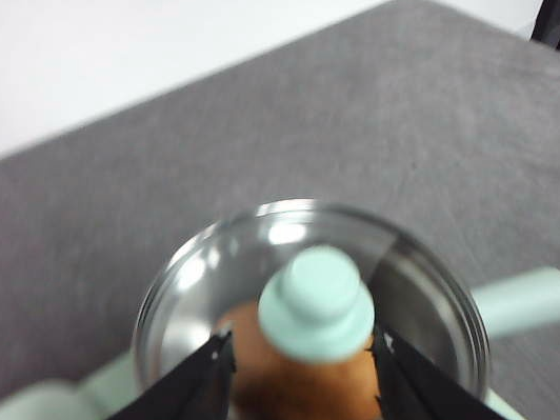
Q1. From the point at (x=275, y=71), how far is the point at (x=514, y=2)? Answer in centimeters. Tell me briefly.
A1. The estimated distance from the point at (x=514, y=2) to the point at (x=275, y=71) is 79.7 centimeters.

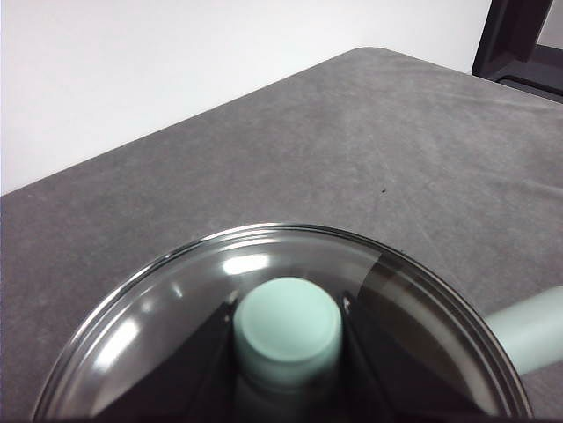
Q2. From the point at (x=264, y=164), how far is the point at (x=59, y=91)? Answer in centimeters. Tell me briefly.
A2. The estimated distance from the point at (x=59, y=91) to the point at (x=264, y=164) is 23.1 centimeters.

